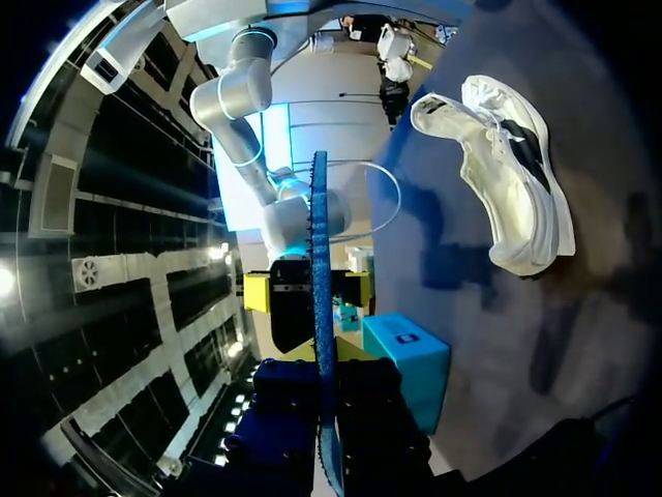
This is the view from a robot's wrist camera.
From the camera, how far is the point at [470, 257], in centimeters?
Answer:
35.6 cm
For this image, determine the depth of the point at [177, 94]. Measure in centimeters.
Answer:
313.0 cm
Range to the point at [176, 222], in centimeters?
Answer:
382.6 cm
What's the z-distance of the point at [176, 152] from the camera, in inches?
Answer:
142.6 in
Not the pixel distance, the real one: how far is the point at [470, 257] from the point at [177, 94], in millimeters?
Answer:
5998 mm
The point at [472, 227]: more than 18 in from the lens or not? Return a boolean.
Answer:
false
